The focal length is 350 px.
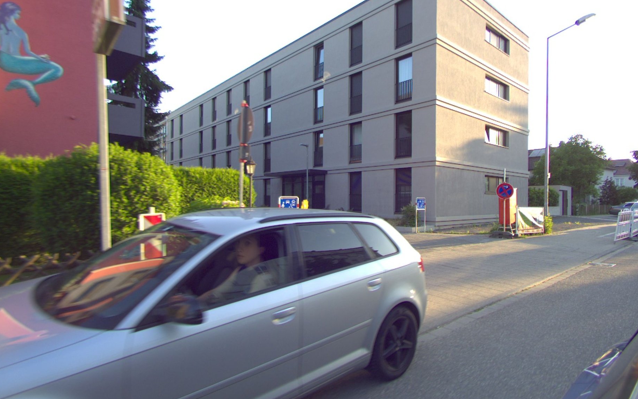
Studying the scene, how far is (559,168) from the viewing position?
130 ft

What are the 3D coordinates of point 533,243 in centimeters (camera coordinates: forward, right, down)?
(1120, 688, 134)

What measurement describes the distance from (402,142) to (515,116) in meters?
9.80

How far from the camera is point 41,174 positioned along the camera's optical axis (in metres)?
5.65

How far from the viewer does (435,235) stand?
13.5 meters

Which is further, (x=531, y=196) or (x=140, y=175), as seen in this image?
(x=531, y=196)

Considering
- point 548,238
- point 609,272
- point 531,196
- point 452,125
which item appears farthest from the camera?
point 531,196

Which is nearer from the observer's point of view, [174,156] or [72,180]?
[72,180]

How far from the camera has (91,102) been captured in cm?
1036

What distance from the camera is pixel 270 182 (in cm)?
2792

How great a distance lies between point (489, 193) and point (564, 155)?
2787 centimetres

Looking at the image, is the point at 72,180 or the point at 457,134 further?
the point at 457,134

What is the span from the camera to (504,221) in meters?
13.6

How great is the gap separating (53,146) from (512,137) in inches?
943

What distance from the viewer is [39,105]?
31.2 ft

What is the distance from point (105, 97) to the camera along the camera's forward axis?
17.5 feet

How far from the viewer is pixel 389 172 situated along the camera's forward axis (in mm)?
19074

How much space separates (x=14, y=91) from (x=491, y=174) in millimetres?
22180

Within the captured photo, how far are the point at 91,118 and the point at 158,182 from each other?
6.09 meters

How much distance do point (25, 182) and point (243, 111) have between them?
444 cm

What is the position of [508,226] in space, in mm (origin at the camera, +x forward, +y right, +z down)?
(13938, 7579, 1038)

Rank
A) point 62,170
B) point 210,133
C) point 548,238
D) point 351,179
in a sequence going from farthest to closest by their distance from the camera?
point 210,133
point 351,179
point 548,238
point 62,170

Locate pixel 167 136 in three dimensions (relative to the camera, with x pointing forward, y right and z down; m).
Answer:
(47.80, -21.01, -8.34)
